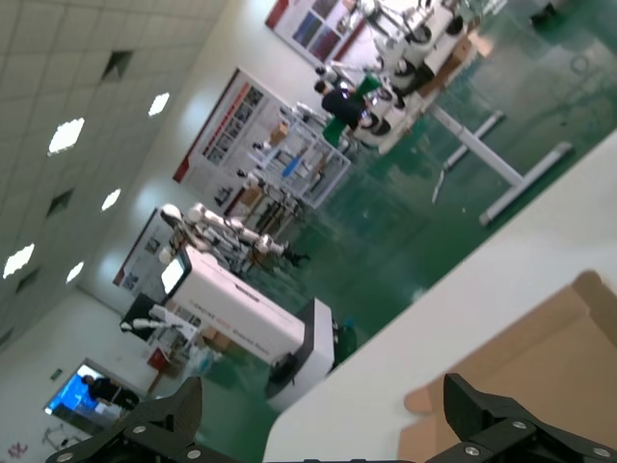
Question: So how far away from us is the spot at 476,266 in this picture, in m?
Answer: 0.62

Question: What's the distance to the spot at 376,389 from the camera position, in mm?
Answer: 649

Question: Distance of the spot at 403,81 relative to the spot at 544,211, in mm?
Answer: 1249

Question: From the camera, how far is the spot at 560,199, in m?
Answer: 0.56

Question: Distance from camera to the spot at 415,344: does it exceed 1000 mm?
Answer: No.

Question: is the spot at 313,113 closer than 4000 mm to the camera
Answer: No.

